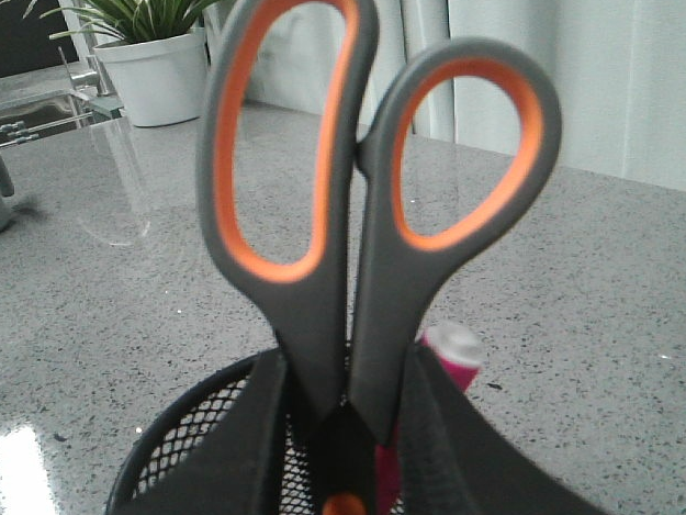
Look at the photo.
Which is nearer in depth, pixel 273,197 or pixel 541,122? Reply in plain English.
Should be pixel 541,122.
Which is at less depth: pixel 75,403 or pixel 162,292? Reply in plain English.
pixel 75,403
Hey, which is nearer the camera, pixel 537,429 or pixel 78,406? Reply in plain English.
Pixel 537,429 is closer to the camera.
